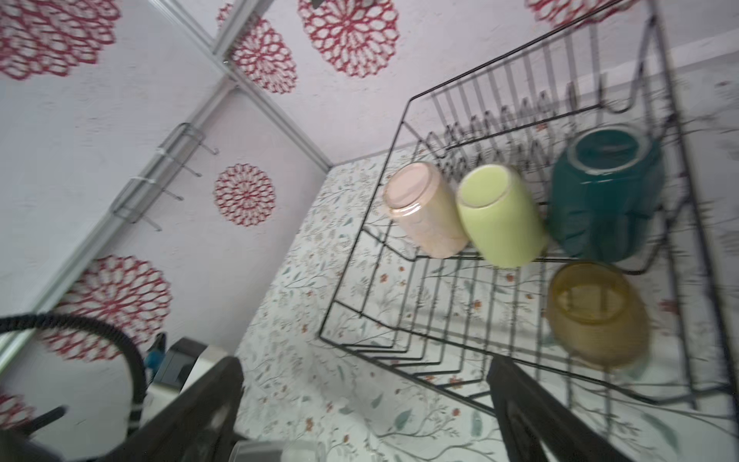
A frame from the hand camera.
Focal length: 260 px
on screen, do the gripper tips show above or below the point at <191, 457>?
above

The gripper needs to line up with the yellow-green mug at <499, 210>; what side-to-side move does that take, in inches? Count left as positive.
-5.3

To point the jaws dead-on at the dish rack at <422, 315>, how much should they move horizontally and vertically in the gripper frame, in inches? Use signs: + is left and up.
-3.4, -8.0

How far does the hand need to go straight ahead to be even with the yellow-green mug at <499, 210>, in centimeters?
17.4

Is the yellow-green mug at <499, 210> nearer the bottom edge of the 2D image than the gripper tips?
no

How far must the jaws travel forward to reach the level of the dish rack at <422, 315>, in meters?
0.228

